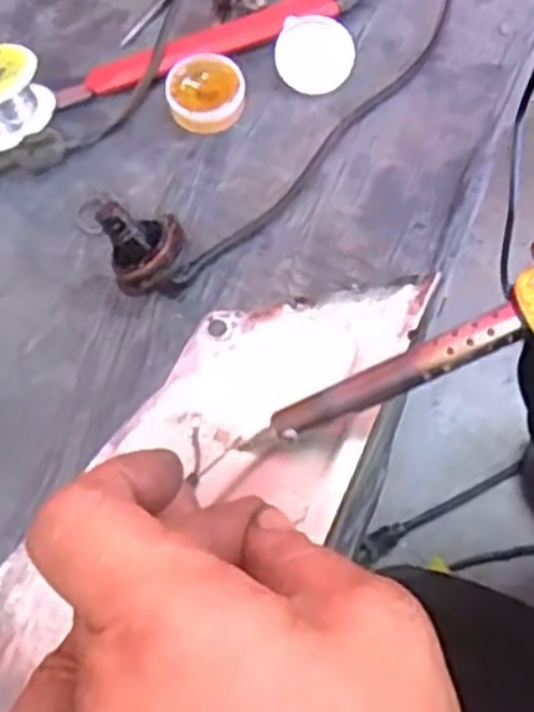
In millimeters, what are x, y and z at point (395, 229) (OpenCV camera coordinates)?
(52, -52, 343)

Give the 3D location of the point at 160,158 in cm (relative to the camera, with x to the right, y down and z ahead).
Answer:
(-4.5, -8.4, 36.0)

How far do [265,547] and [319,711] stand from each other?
0.066 m

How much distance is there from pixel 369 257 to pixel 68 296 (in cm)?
11.8

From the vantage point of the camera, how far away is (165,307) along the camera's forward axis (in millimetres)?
338

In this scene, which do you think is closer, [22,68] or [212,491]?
[212,491]

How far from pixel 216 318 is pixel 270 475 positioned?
0.065 meters

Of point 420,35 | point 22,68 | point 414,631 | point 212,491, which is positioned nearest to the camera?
point 414,631

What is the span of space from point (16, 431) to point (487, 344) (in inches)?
6.73

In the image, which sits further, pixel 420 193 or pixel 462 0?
pixel 462 0

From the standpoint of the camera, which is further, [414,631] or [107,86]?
[107,86]

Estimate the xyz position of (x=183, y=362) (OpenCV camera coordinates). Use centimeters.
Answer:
(-3.1, 0.1, 33.1)

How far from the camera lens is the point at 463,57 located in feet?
1.223

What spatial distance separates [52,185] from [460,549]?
66.9 cm

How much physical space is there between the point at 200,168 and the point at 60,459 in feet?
0.419

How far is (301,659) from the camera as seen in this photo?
206 mm

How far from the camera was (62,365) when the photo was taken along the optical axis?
33.3 centimetres

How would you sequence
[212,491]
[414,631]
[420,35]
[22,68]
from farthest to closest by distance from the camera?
[420,35], [22,68], [212,491], [414,631]

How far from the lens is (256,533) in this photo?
0.270 m

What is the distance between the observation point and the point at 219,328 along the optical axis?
33.3 centimetres

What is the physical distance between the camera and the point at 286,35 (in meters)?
0.365

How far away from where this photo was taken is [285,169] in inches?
13.96

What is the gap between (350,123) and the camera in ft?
1.172
